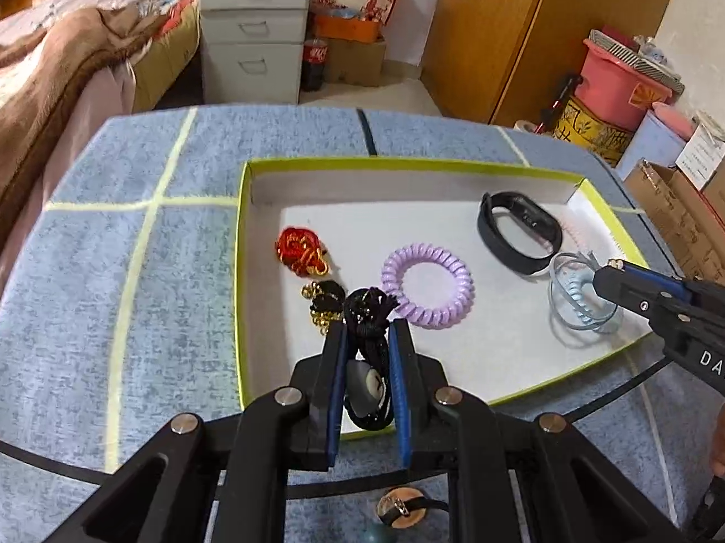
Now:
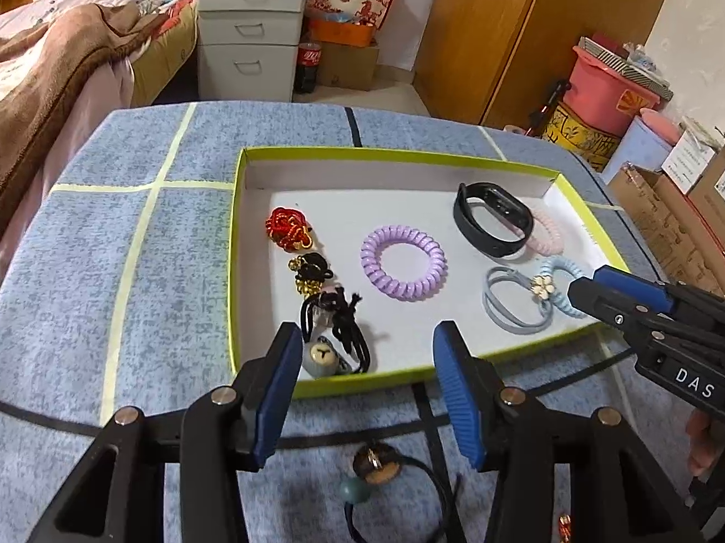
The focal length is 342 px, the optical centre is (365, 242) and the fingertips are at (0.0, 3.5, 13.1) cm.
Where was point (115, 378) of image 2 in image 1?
[118, 422]
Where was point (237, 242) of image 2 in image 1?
[243, 267]
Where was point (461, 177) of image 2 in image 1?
[484, 186]
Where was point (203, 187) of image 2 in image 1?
[205, 203]
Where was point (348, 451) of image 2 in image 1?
[372, 497]
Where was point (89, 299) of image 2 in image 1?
[86, 333]
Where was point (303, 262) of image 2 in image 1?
[318, 291]
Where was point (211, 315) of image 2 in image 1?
[218, 351]
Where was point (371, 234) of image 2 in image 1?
[391, 255]
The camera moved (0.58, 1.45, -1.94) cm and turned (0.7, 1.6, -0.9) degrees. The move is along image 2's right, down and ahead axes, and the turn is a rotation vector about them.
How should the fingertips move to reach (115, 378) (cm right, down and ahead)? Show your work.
Match in image 1: (118, 422)
Lens distortion: too large to triangulate
Estimated depth ≈ 12.3 cm
Right of the camera ≈ -12.1 cm
Down from the camera ≈ 6.6 cm
Offset = (right, down, depth) - fingertips = (-12.1, 6.6, 12.3) - (0.0, 3.5, 13.1) = (-12.1, 3.1, -0.8) cm
Between the fingers? no
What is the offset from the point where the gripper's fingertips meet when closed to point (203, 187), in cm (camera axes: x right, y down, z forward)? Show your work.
Match in image 1: (205, 203)
Lens distortion: too large to triangulate
Estimated depth ≈ 21.7 cm
Right of the camera ≈ -11.3 cm
Down from the camera ≈ -3.9 cm
Offset = (right, down, depth) - fingertips = (-11.3, -3.9, 21.7) - (0.0, 3.5, 13.1) = (-11.3, -7.4, 8.6) cm
Between the fingers? no
